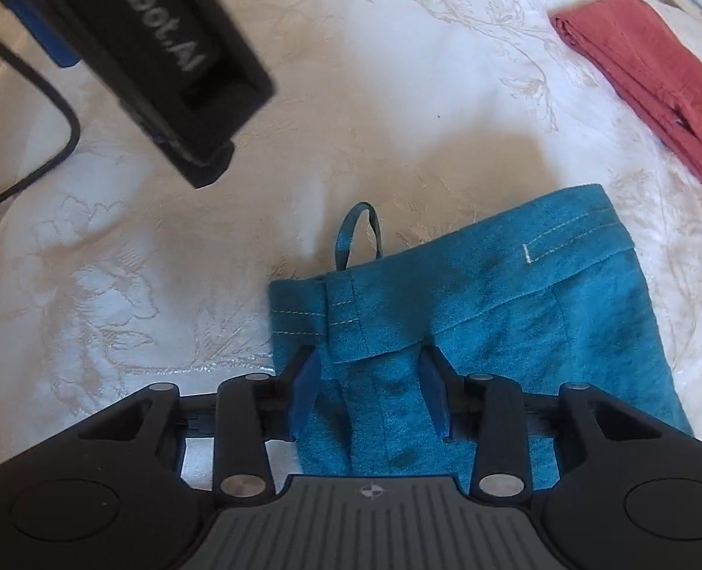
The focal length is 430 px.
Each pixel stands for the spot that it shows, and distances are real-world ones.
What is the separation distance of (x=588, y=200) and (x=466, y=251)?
6.6 centimetres

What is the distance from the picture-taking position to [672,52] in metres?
0.34

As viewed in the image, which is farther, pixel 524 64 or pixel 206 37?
pixel 524 64

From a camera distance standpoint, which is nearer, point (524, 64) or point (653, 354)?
point (653, 354)

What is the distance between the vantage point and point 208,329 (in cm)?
15.4

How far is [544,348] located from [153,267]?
0.16m

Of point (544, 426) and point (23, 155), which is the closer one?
point (544, 426)

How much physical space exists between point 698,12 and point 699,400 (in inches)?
61.29

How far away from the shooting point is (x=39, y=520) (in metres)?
0.04

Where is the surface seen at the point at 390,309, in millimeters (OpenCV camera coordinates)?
(15, 9, 164)

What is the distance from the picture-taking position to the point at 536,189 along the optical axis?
0.23 meters

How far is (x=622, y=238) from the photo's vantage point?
170 mm

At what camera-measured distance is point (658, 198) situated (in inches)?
9.88

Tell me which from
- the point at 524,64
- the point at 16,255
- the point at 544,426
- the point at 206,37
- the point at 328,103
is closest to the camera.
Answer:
the point at 206,37

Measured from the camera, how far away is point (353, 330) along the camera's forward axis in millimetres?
162

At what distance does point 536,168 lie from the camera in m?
0.23

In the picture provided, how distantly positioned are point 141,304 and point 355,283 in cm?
8.3

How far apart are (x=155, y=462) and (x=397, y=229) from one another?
154 millimetres

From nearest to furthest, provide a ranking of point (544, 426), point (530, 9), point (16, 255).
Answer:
point (544, 426)
point (16, 255)
point (530, 9)

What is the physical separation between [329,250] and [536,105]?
0.18 metres

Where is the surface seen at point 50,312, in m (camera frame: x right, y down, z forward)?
(-0.117, 0.012, 0.141)

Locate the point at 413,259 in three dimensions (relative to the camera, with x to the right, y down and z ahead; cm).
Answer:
(2.4, -1.0, 17.1)

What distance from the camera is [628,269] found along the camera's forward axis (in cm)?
16.6
